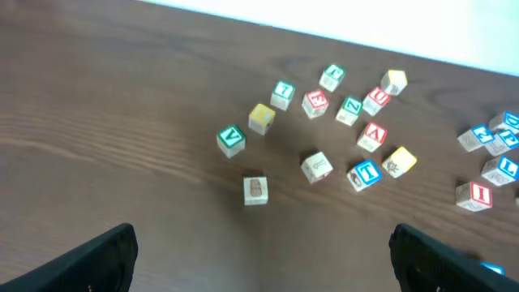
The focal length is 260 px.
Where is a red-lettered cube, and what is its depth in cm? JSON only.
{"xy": [316, 104], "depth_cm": 41.5}
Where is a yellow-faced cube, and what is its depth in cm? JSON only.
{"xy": [262, 114], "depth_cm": 39.6}
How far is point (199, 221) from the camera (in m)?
0.348
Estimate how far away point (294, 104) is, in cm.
44.8
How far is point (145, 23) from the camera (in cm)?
50.5
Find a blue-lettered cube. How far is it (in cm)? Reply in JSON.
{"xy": [478, 136], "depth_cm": 41.7}
